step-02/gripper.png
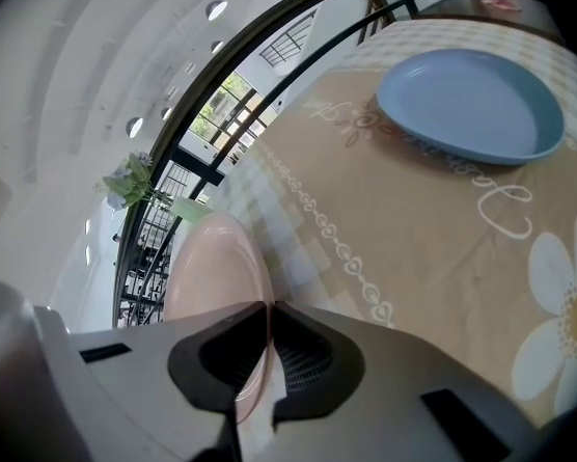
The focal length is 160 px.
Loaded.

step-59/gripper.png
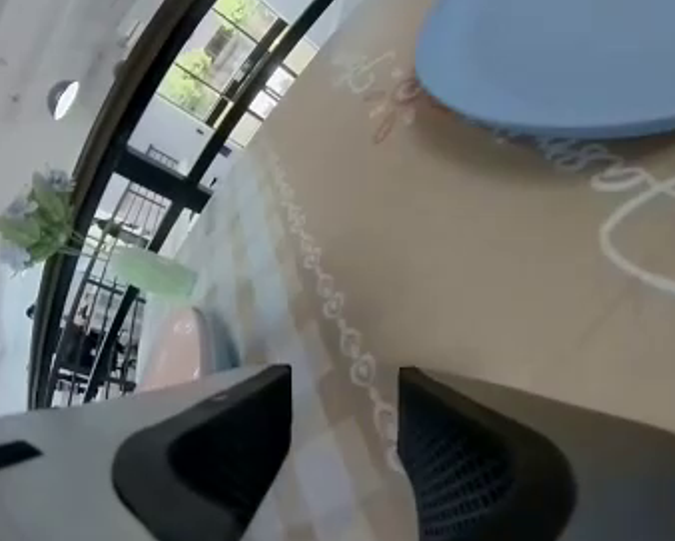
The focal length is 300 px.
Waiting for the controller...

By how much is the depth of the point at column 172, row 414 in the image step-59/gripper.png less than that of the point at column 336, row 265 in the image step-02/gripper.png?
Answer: 10.4 cm
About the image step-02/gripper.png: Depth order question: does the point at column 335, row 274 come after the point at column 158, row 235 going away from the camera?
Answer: No
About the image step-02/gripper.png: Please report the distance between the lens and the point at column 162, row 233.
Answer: 333.3 cm
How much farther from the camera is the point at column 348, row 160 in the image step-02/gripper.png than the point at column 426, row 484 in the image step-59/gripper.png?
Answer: 12.7 cm
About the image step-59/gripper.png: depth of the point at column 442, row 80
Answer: 15.4 cm
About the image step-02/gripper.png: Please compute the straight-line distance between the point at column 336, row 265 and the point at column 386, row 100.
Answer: 22.5 cm
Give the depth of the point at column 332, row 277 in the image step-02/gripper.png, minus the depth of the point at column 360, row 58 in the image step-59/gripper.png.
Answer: -14.4 cm
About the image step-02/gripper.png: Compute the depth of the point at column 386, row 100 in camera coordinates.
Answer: 15.6 cm
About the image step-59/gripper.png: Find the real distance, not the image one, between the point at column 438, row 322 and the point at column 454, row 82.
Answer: 13.9 cm
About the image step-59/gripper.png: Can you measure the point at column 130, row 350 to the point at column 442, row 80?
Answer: 423.8 cm
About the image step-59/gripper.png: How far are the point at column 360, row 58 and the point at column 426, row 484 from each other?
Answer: 39.4 cm
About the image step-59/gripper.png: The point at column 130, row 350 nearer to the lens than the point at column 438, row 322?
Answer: No
